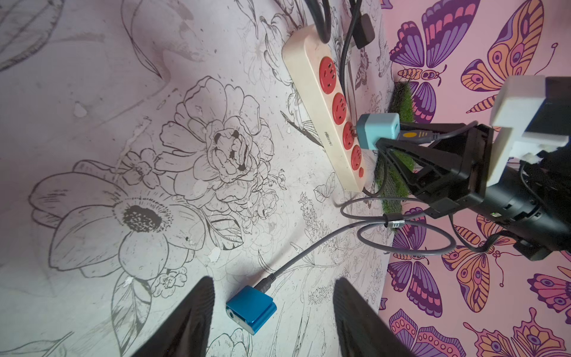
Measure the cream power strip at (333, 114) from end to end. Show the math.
Physical size ≈ 24.0 cm
Opposite edges: (295, 31), (364, 180)
Size in the image = √((364 − 295)² + (180 − 31)²) = 164 px
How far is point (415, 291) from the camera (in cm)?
65.4
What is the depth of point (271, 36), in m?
0.198
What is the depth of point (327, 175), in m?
0.308
